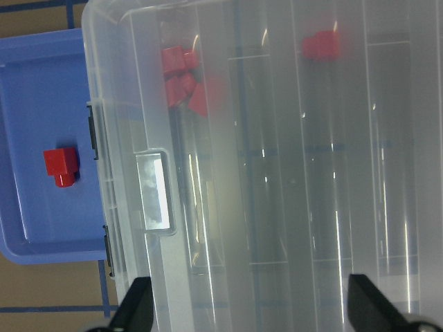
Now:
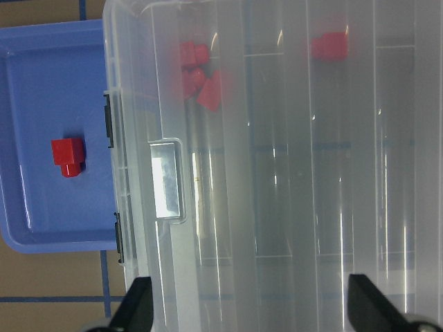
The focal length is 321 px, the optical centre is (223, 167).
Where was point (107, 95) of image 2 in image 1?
[90, 106]
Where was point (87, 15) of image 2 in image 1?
[75, 23]
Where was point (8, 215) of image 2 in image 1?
[4, 227]
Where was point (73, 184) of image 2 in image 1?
[68, 194]
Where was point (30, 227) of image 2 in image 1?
[26, 238]
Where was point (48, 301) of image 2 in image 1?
[47, 311]
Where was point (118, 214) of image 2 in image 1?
[106, 227]
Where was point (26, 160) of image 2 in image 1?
[21, 171]
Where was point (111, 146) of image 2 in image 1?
[97, 158]
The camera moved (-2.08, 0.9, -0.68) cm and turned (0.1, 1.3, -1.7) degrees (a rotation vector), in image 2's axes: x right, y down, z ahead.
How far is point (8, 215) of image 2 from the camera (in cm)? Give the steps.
Match in image 1: (4, 227)
Lens distortion: small
With the camera's turn undone = (4, 227) rotated by (-0.1, -1.3, 1.7) degrees = (-9, 222)
Shift in x = -9 − 8 = -17 px
Pixels from centre = -9 − 223 = -232 px
Depth = (focal length × move right − pixels from centre × move ahead) / shift = (321 × (-2.08) − (-232) × (-0.68)) / (-17) = (-667.68 − 157.76) / (-17) = -825.44 / (-17) = 48.6 cm
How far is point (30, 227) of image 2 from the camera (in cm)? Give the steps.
Match in image 1: (26, 238)
Lens distortion: small
With the camera's turn undone = (26, 238) rotated by (-0.1, -1.3, 1.7) degrees = (14, 234)
Shift in x = 14 − 30 = -16 px
Pixels from centre = 14 − 223 = -209 px
Depth = (focal length × move right − pixels from centre × move ahead) / shift = (321 × (-2.08) − (-209) × (-0.68)) / (-16) = (-667.68 − 142.12) / (-16) = -809.8 / (-16) = 50.6 cm
